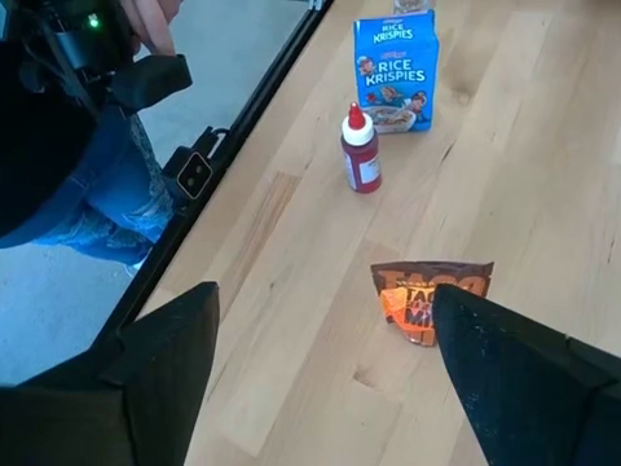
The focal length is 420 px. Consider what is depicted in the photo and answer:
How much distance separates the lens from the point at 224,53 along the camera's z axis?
1.871 m

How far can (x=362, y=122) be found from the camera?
14.64 inches

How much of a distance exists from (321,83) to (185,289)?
307 millimetres

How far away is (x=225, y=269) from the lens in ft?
1.479

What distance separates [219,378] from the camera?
40.2cm

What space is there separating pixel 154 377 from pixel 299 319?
350mm

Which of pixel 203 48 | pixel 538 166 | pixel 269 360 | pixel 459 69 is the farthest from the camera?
pixel 203 48

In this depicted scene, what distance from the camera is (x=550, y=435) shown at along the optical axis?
0.223 ft

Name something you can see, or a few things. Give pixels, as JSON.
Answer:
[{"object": "brown packet", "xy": [426, 295]}]

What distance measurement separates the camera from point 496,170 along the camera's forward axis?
17.21 inches

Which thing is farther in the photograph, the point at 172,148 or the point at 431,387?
the point at 172,148

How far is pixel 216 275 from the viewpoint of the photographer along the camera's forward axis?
45.0 cm

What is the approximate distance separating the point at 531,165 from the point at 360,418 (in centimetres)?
29.8

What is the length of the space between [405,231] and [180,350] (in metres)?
0.372

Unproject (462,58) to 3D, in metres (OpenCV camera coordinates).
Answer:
(0.182, -0.209, 0.508)

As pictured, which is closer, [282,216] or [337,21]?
[282,216]

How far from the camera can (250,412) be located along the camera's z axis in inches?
15.06

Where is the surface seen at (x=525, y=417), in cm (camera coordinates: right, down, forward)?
(3.7, 3.1, 7.3)
